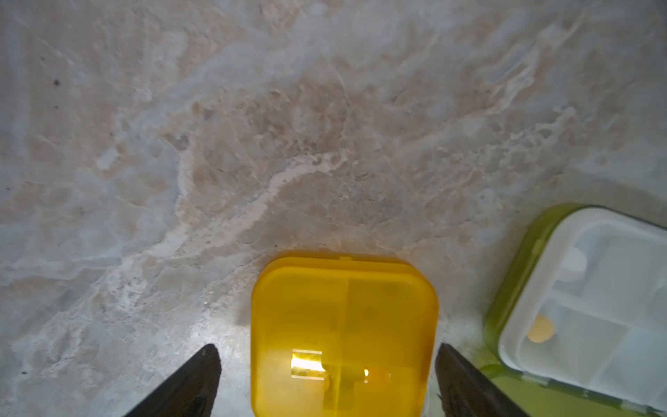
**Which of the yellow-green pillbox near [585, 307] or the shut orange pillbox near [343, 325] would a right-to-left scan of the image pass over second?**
The shut orange pillbox.

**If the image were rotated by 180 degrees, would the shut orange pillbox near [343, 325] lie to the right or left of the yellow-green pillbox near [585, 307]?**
Right.

